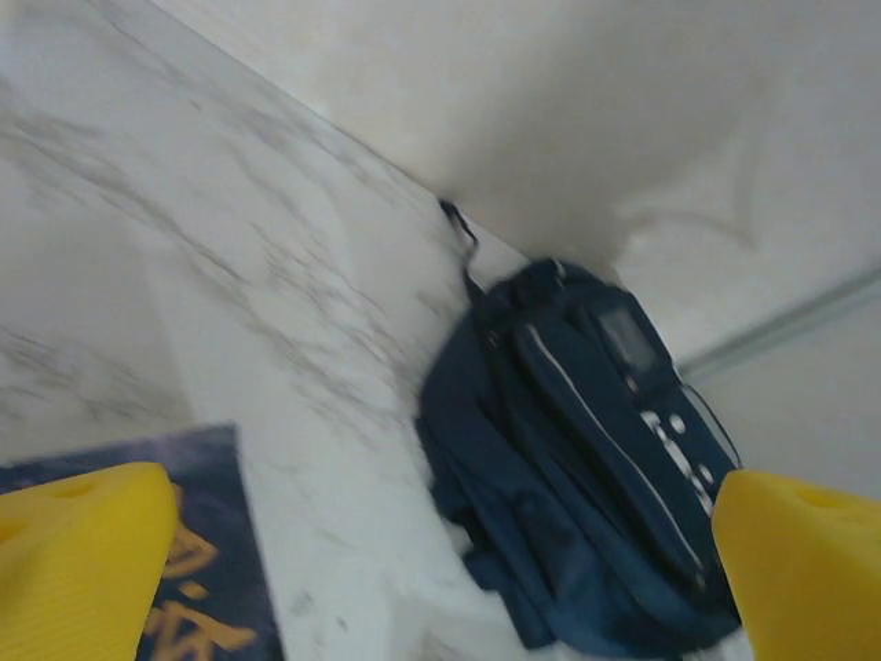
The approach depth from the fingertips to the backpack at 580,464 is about 22.7 centimeters.
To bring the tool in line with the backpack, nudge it right.
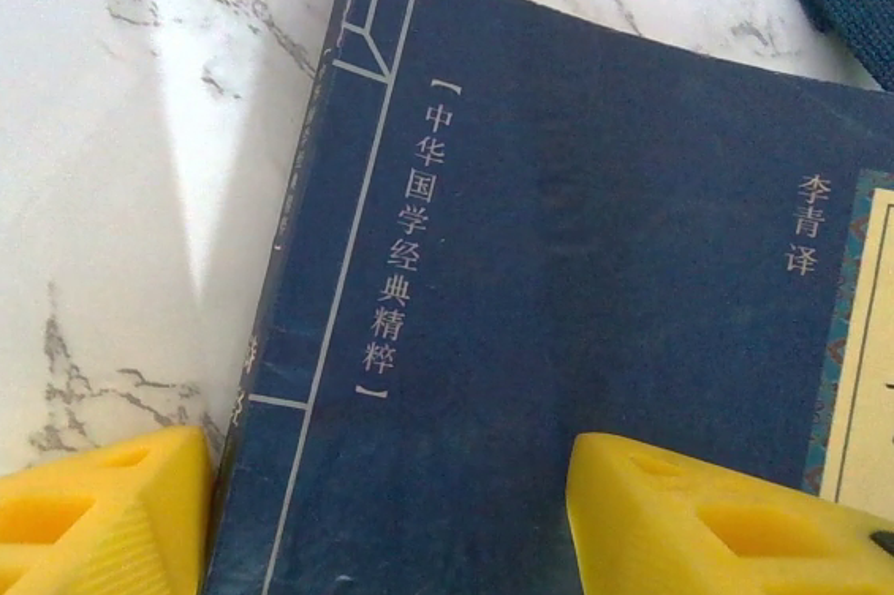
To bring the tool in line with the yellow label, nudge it right.
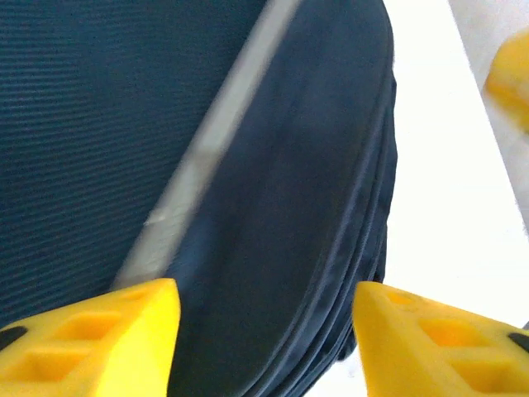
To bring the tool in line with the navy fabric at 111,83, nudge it left.
